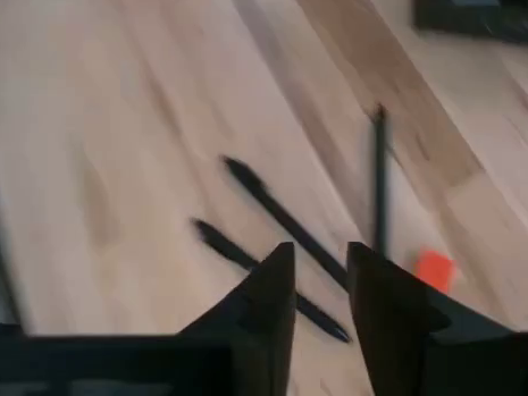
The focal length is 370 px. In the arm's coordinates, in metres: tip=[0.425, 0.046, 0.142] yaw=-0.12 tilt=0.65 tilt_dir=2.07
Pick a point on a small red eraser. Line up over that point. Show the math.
Small red eraser: at (434, 269)
Where the gripper would land: (397, 252)
Gap right in the picture: about 0.022 m
Gap up in the picture: about -0.010 m
Picture right, in the arm's axes = (cos(yaw), sin(yaw)) = (cos(-0.12), sin(-0.12)) = (0.993, -0.120)
Picture up, in the arm's axes = (-sin(yaw), cos(yaw)) = (0.120, 0.993)
Move = gap right * picture right + gap up * picture up = 0.022 * (0.993, -0.120) + (-0.010) * (0.120, 0.993) = (0.021, -0.013) m
New position = tip + move = (0.425, 0.046) + (0.021, -0.013) = (0.446, 0.033) m
Length of the move = sqrt(0.021^2 + (-0.013)^2) = 0.025 m
Lined up before moving (within 0.02 m)? 0.025 >= 0.02, so no
